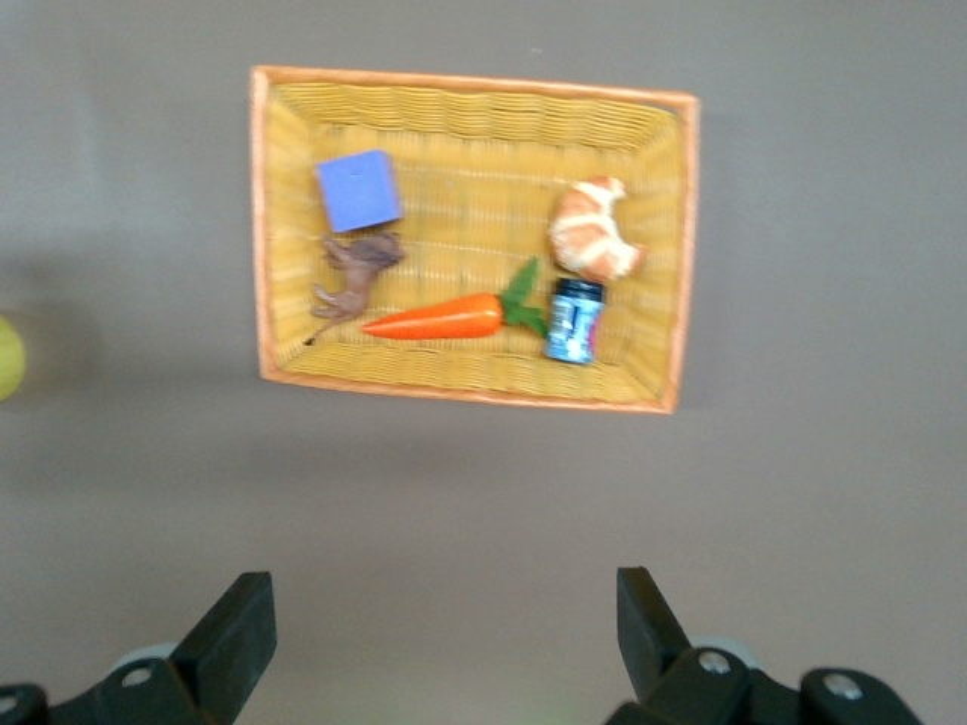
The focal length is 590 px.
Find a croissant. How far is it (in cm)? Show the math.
Position in the image: (596, 228)
Edge pixels: (577, 183), (606, 283)
Apparent span = √((606 - 577)² + (283 - 183)²) = 104 px
Actual span ≈ 9.9 cm
Distance = focal length · actual span / apparent span = 590 · 9.9 / 104 = 56.2 cm
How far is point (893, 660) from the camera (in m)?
0.641
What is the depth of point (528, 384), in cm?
56.5
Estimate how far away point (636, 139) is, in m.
0.556
